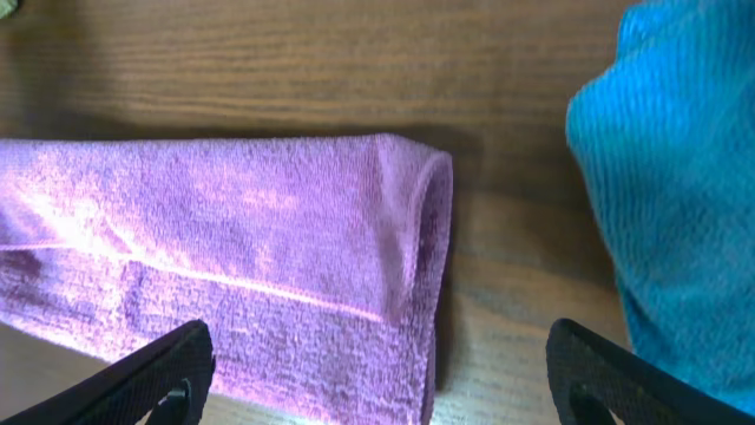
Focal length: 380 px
How big is the sideways gap from the hand to the blue cloth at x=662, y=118, and which way in centimetres? No need to be exact. Don't use digits. -> right seven centimetres
How far does the arm still need to advance before the fingertips are even with the blue cloth in centimetres? No need to be exact. Don't use digits. -> three centimetres
